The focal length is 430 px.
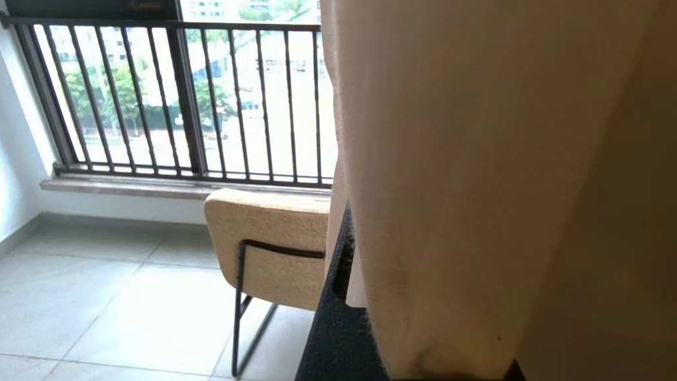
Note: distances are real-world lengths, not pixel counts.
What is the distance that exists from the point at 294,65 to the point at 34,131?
1.354m

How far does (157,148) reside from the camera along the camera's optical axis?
2.249m

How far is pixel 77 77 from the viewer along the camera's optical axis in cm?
210.2

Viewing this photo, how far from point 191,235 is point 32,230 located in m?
0.829

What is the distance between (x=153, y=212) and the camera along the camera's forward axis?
90.71 inches

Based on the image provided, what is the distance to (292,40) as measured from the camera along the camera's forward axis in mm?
1881

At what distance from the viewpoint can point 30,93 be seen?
6.981 ft

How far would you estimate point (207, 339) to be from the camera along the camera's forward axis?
1731 millimetres

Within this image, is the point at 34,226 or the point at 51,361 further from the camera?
the point at 34,226

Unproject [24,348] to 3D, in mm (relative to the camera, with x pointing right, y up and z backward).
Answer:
(-1220, -613, -1694)

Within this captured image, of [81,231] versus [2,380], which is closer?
[2,380]

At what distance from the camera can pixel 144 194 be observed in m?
2.236

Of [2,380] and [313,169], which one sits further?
[313,169]

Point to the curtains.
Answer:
(453, 167)

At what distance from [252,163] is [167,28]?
728 mm

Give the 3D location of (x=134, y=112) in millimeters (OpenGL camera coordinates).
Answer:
(-1015, 389, -2160)

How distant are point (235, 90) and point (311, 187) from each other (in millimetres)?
594

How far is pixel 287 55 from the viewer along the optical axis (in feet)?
6.285
